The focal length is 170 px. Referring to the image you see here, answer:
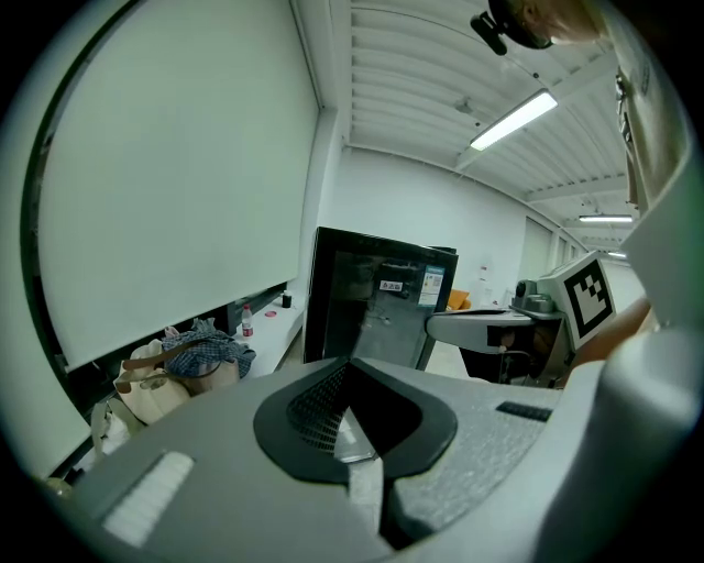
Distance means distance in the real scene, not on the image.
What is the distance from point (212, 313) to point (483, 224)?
396.3 centimetres

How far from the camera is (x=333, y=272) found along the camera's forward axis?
34.0cm

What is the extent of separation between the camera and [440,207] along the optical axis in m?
2.563

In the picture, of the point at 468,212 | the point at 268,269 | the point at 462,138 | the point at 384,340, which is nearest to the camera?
the point at 384,340

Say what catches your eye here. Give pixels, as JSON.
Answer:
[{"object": "ceiling strip", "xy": [515, 119]}]

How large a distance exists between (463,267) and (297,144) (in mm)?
3167

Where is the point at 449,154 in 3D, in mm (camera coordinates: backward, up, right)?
(-2213, 2104, 1700)

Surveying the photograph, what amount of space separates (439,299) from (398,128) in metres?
2.767

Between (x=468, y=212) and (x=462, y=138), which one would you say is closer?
(x=462, y=138)

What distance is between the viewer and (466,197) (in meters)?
2.511

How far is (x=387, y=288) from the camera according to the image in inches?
14.97

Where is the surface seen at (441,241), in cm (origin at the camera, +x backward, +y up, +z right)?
(-267.1, 62.5, 160.6)

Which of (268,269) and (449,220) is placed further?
(449,220)

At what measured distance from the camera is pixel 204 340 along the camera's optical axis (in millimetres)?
417

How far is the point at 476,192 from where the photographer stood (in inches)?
97.88

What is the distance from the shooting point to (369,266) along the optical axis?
0.356 m

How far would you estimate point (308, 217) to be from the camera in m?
1.623

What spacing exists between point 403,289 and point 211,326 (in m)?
0.890
